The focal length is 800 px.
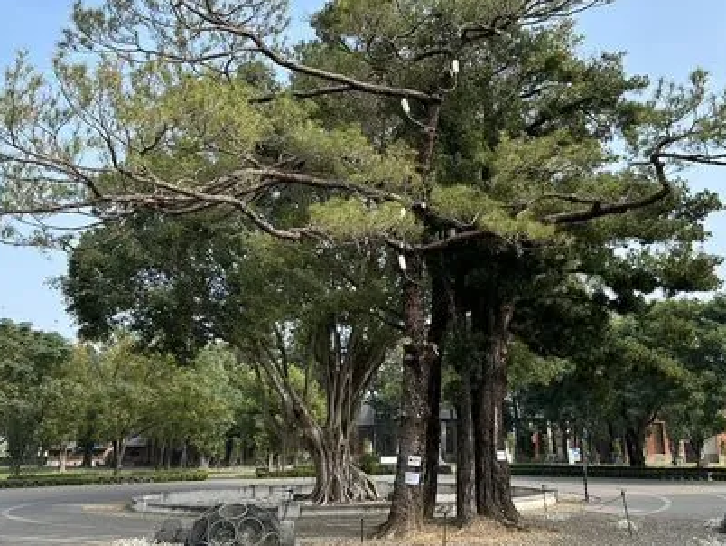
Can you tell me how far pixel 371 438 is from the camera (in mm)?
61622

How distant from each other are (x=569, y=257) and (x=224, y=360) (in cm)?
3723

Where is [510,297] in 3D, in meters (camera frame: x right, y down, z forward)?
(2.53, 0.42, 13.66)

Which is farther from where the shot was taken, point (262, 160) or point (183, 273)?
point (183, 273)

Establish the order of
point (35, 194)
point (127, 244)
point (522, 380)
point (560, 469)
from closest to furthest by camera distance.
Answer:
point (35, 194) → point (127, 244) → point (522, 380) → point (560, 469)

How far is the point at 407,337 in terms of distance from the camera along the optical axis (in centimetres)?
1244

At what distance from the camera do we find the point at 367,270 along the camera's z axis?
1496 cm

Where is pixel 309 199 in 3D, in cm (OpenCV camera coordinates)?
(-91, -127, 1392)

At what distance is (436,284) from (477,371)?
170cm

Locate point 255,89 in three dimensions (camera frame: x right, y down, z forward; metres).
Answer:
(-1.66, -2.84, 12.44)

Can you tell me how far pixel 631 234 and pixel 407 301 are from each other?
151 inches

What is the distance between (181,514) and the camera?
19.3 meters

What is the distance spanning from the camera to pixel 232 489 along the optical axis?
29181mm

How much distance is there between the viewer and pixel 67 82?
857cm

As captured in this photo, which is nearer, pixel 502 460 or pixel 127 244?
pixel 502 460

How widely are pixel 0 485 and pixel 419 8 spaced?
3085 cm

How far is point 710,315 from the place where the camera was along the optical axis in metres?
33.3

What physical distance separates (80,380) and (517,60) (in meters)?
31.9

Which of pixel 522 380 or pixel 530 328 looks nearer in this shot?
pixel 530 328

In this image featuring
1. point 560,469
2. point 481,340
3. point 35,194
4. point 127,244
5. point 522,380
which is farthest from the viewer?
point 560,469

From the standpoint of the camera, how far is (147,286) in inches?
811

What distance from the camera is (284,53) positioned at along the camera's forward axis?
11.5m

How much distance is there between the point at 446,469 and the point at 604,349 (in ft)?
95.2
